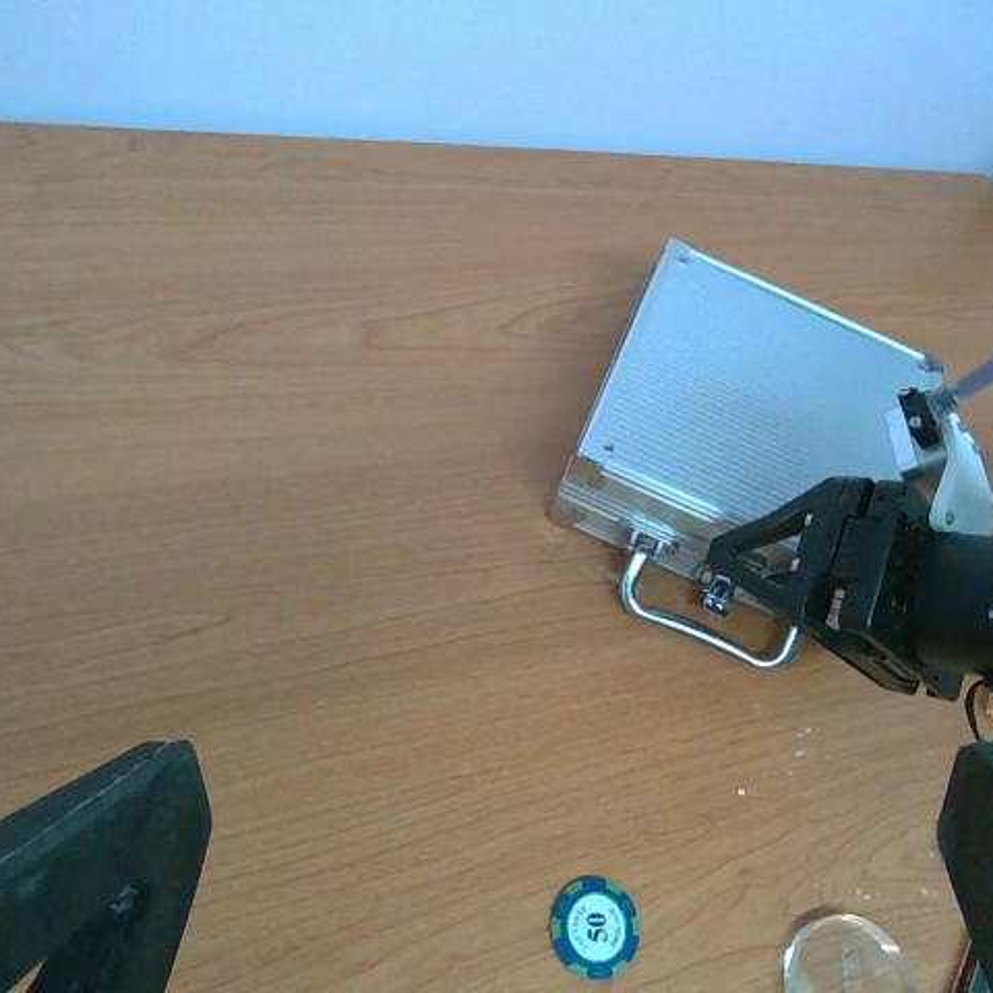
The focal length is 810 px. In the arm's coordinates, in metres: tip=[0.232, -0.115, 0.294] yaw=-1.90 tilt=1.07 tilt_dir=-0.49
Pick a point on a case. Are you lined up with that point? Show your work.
Case: pixel (743, 425)
Going straight down, the gripper lands at: (377, 983)
Offset right in the image: about 0.161 m
Offset up in the image: about 0.273 m
Image right, in the arm's axes = (cos(yaw), sin(yaw)) = (cos(-1.90), sin(-1.90)) = (-0.323, -0.946)
Image up, in the arm's axes = (-sin(yaw), cos(yaw)) = (0.946, -0.323)
Move = offset right * image right + offset up * image up = 0.161 * (-0.323, -0.946) + 0.273 * (0.946, -0.323) = (0.206, -0.240) m
New position = tip + move = (0.232, -0.115) + (0.206, -0.240) = (0.438, -0.355) m
Distance to move = sqrt(0.206^2 + (-0.240)^2) = 0.316 m
Lined up (within 0.02 m)? 0.316 >= 0.02, so no
